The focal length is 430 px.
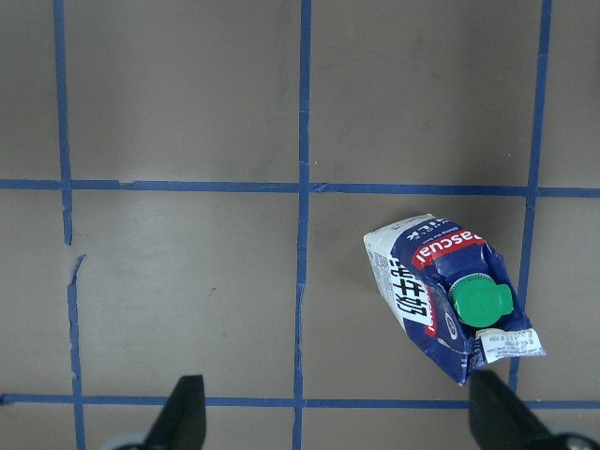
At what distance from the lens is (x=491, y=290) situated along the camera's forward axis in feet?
0.889

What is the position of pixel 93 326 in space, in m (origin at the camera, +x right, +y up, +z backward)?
(-0.229, -0.113, -0.467)

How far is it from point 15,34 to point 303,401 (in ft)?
1.582

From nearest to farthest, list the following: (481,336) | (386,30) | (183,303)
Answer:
(481,336), (386,30), (183,303)

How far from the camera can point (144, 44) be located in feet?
1.399

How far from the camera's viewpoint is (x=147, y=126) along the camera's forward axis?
0.438 m

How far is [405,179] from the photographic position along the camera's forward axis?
17.67 inches

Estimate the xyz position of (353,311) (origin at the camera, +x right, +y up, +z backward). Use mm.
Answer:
(52, -97, -468)

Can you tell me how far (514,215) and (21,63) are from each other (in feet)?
1.722

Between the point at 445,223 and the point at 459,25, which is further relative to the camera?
the point at 459,25

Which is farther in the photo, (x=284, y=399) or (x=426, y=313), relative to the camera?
(x=284, y=399)

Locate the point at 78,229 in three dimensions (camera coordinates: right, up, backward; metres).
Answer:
(-0.237, -0.007, -0.452)

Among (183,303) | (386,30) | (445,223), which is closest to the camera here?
(445,223)

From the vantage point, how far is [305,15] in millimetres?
424

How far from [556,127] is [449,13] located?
0.521ft

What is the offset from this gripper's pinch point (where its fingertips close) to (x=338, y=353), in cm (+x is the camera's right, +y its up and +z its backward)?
(2.6, -8.4, -31.5)

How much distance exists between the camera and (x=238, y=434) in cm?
48.7

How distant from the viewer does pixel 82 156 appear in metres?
0.441

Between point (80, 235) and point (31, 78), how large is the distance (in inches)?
6.45

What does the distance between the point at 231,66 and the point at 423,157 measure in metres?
0.215

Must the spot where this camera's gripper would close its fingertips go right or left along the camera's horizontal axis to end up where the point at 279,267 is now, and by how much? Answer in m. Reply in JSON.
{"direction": "left", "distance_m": 0.038}

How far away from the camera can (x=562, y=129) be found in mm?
443

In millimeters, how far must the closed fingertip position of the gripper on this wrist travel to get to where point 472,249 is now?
166

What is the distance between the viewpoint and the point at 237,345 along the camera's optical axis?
0.472 m

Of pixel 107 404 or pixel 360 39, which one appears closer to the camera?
pixel 360 39

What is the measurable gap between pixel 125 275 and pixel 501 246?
400 millimetres

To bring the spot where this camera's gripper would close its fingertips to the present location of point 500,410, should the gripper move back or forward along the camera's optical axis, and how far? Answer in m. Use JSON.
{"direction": "back", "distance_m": 0.037}
